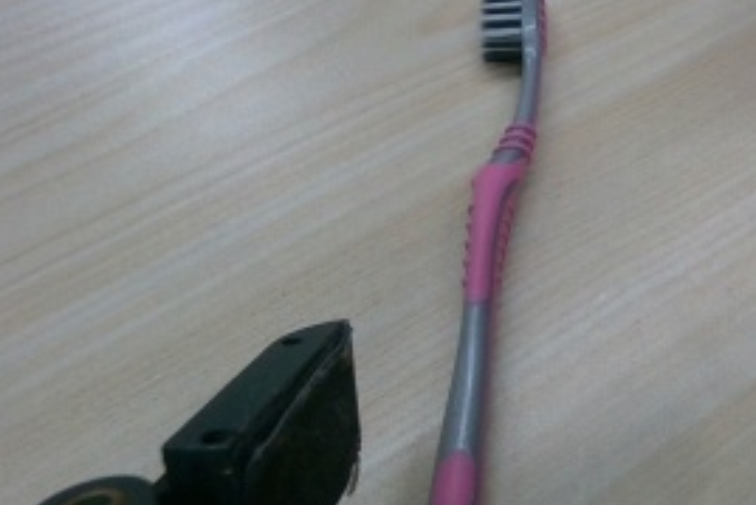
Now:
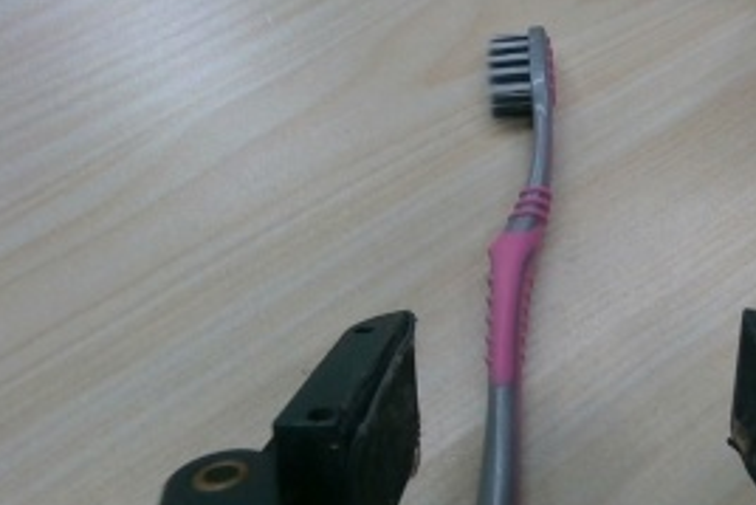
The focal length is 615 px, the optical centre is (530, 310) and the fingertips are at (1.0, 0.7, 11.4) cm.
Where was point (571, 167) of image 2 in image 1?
[558, 112]
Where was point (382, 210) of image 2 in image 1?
[370, 146]
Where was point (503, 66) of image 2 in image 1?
[496, 12]
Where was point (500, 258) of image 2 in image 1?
[482, 186]
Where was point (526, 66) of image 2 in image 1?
[518, 13]
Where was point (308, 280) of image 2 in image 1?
[294, 209]
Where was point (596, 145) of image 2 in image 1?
[585, 92]
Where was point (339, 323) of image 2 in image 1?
[322, 249]
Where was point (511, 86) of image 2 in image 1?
[503, 30]
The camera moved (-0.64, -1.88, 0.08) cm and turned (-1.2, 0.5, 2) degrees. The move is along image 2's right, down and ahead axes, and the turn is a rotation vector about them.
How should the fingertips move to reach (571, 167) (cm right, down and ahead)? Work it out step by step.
In image 1: (558, 112)
Lens distortion: small
Without the rotation = (558, 112) rotated by (1.2, -0.5, -2) degrees = (546, 97)
Disparity in y = 97 - 167 = -70 px
Pixels from centre = 97 - 310 = -213 px
Depth = (focal length * move down - pixels from centre * move ahead) / disparity = (615 * (-1.88) - (-213) * 0.08) / (-70) = (-1156.2 - (-17.04)) / (-70) = -1139.16 / (-70) = 16.3 cm
Right of the camera = (x - centre x) * depth / focal length = (571 - 530) * 16.3 / 615 = 1.1 cm
Down from the camera = (y - centre y) * depth / focal length = (167 - 310) * 16.3 / 615 = -3.8 cm
Offset = (right, down, depth) - fingertips = (1.1, -3.8, 16.3) - (1.0, 0.7, 11.4) = (0.1, -4.5, 4.9) cm
Between the fingers? no
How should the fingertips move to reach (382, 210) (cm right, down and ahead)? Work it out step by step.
In image 1: (370, 146)
Lens distortion: small
Without the rotation = (370, 146) rotated by (1.2, -0.5, -2) degrees = (357, 138)
Disparity in y = 138 - 210 = -72 px
Pixels from centre = 138 - 310 = -172 px
Depth = (focal length * move down - pixels from centre * move ahead) / disparity = (615 * (-1.88) - (-172) * 0.08) / (-72) = (-1156.2 - (-13.76)) / (-72) = -1142.44 / (-72) = 15.9 cm
Right of the camera = (x - centre x) * depth / focal length = (382 - 530) * 15.9 / 615 = -3.8 cm
Down from the camera = (y - centre y) * depth / focal length = (210 - 310) * 15.9 / 615 = -2.6 cm
Offset = (right, down, depth) - fingertips = (-3.8, -2.6, 15.9) - (1.0, 0.7, 11.4) = (-4.8, -3.3, 4.5) cm
Between the fingers? no
